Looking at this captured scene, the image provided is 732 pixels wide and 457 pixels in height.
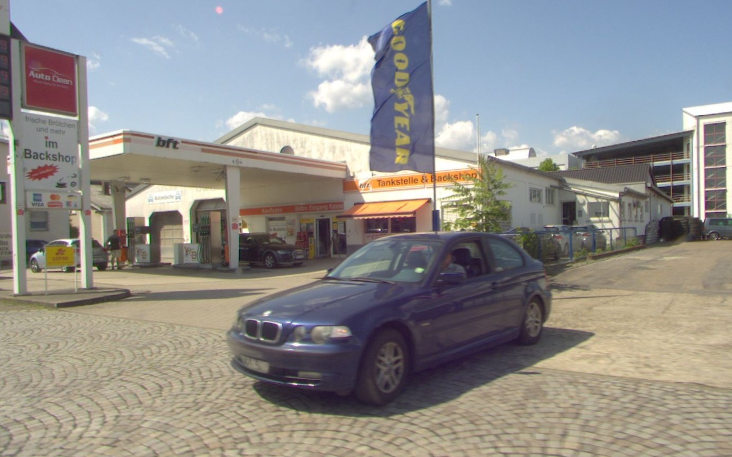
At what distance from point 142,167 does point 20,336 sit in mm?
15951

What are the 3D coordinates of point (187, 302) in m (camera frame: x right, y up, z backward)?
(-3.91, -1.58, -11.71)

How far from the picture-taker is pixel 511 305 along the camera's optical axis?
572 cm

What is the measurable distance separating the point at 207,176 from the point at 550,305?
22709 millimetres

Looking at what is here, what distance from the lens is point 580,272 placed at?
51.2 ft

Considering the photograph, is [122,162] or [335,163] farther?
[335,163]

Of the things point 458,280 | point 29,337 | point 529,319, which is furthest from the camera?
point 29,337

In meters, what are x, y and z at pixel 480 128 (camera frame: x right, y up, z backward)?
(5.16, 4.30, -23.16)

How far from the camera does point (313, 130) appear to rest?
29.4 m

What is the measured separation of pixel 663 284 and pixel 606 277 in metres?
1.82

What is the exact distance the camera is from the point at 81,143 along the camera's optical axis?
1441 centimetres

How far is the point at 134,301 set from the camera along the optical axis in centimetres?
1221

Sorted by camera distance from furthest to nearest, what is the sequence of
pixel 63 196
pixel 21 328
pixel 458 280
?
pixel 63 196 > pixel 21 328 > pixel 458 280

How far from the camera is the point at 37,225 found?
45.1 meters

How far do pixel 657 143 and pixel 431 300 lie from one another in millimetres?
79553

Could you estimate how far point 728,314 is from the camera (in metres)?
8.56

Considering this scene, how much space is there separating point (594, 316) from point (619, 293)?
3.33 m

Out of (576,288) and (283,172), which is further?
(283,172)

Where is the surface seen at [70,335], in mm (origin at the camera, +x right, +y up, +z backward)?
(-4359, -1529, -7979)

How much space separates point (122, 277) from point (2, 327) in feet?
36.1

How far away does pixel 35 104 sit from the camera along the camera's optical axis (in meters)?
13.5

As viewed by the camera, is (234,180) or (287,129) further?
(287,129)

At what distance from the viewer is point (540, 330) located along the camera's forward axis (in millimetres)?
6390
